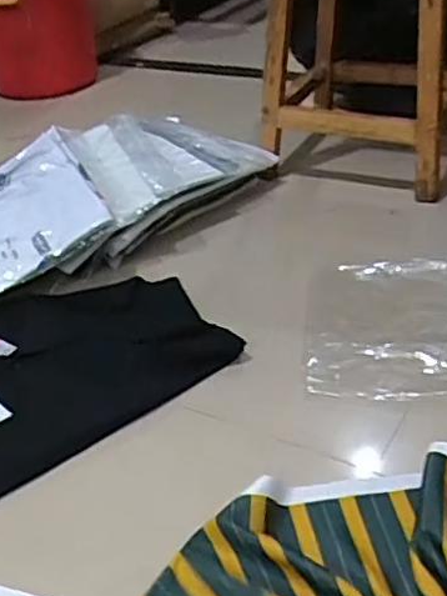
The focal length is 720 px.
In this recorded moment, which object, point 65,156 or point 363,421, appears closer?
point 363,421

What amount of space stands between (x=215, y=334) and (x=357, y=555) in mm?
337

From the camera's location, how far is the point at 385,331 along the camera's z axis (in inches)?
36.44

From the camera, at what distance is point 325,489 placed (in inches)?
27.89

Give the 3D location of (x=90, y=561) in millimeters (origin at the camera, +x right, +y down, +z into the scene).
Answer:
(-148, 293, 776)

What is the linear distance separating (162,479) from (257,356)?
19.9 centimetres

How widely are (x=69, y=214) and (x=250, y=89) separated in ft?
3.397

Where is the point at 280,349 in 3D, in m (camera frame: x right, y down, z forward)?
(0.071, 0.065, 0.901)

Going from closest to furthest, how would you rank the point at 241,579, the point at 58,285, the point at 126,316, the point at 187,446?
the point at 241,579 → the point at 187,446 → the point at 126,316 → the point at 58,285

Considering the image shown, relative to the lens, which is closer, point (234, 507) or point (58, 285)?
point (234, 507)

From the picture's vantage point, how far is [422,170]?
1.234 metres

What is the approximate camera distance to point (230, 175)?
1187 mm

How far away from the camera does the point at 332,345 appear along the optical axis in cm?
89.9

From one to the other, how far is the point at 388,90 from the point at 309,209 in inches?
15.21

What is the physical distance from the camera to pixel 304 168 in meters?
1.364

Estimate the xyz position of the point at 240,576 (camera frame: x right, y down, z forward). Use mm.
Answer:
(15, 254, 640)

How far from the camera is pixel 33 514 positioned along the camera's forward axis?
0.767 meters

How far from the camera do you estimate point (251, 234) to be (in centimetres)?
120.6

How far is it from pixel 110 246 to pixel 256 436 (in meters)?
0.443

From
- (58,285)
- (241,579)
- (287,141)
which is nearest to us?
(241,579)

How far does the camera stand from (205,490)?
76.9 cm

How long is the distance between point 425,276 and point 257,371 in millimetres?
292
